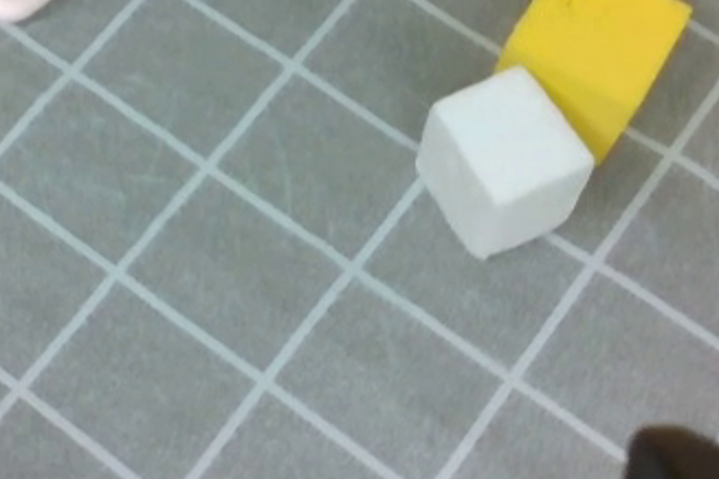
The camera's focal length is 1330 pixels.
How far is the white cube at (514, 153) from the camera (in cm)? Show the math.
True size ≈ 4.1 cm
Edge pixels: (437, 201), (567, 121)
Size in pixels = sqrt((567 - 437)^2 + (201 - 121)^2) = 153 px
Depth = focal length * true size / size in pixels = 1330 * 4.1 / 153 = 35.6 cm
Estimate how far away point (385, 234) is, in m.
0.36
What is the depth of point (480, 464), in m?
0.34
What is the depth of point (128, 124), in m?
0.37
